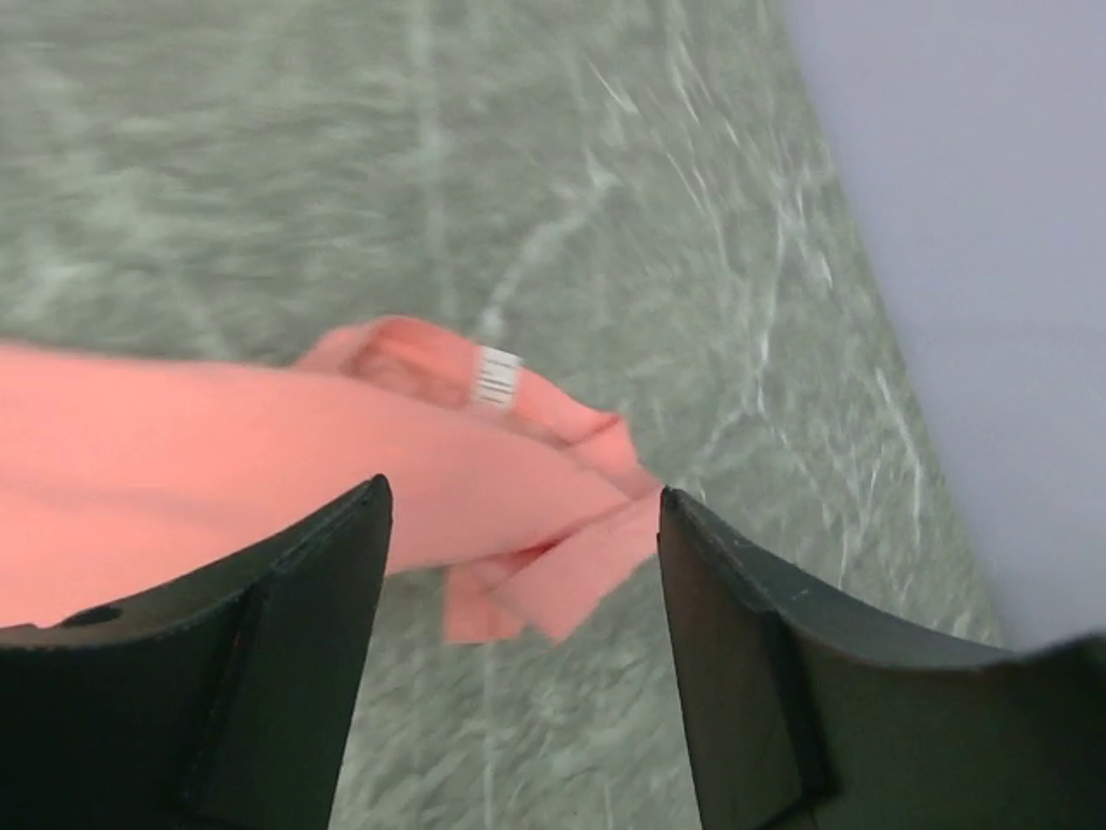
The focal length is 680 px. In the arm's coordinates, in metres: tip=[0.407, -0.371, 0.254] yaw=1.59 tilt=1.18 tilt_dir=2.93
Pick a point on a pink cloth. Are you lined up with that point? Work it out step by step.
Pink cloth: pixel (147, 467)
Spot straight below the gripper: (330, 545)
Error right in the picture ≈ -0.086 m
Error up in the picture ≈ 0.029 m
Picture right, in the arm's axes = (cos(yaw), sin(yaw)) = (cos(1.59), sin(1.59)) = (-0.019, 1.000)
Picture up, in the arm's axes = (-sin(yaw), cos(yaw)) = (-1.000, -0.019)
Move = error right × picture right + error up × picture up = -0.086 × (-0.019, 1.000) + 0.029 × (-1.000, -0.019) = (-0.027, -0.087) m
Target = tip + move = (0.407, -0.371) + (-0.027, -0.087) = (0.380, -0.458) m
Distance to move = √((-0.027)² + (-0.087)²) = 0.091 m
Lined up (within 0.02 m)? 0.091 ≥ 0.02, so no
